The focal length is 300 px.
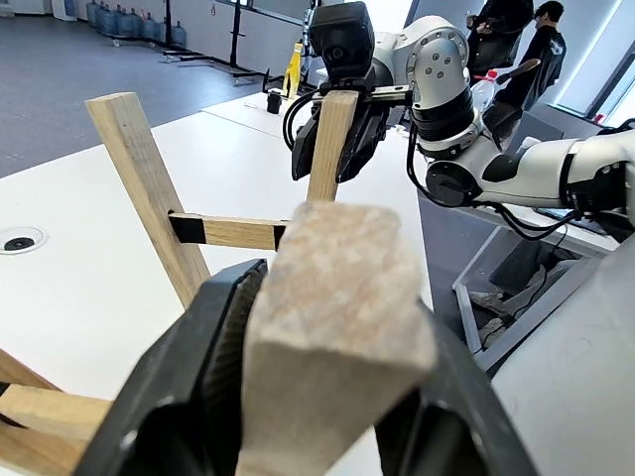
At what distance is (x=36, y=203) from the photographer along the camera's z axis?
1.285ft

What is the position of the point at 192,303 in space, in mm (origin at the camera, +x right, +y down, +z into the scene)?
(-26, 11, 64)

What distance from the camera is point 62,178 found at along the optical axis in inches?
17.65

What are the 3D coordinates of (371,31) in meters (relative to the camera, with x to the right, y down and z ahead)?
(0.049, -0.200, 0.271)

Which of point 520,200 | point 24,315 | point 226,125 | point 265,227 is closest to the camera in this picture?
point 265,227

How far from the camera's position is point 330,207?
0.253ft

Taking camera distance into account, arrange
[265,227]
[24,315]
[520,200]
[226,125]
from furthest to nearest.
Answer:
[226,125], [520,200], [24,315], [265,227]

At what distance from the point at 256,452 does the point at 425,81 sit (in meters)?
0.38

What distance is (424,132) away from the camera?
372 millimetres

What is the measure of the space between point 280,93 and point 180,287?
979 millimetres

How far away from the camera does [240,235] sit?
7.93 inches

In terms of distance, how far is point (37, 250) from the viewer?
1.108ft

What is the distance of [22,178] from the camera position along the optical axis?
1.381ft

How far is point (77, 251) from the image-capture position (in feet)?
1.16

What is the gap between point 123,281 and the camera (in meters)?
0.34

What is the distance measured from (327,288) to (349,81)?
0.907 feet

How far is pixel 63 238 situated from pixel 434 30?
1.578ft

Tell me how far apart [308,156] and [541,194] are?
270mm

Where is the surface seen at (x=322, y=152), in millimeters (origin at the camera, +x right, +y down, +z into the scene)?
(5, -84, 250)

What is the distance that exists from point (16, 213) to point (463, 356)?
511mm

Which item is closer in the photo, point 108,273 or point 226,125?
point 108,273

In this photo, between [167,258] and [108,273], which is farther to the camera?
[108,273]

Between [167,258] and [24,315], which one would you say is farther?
[24,315]
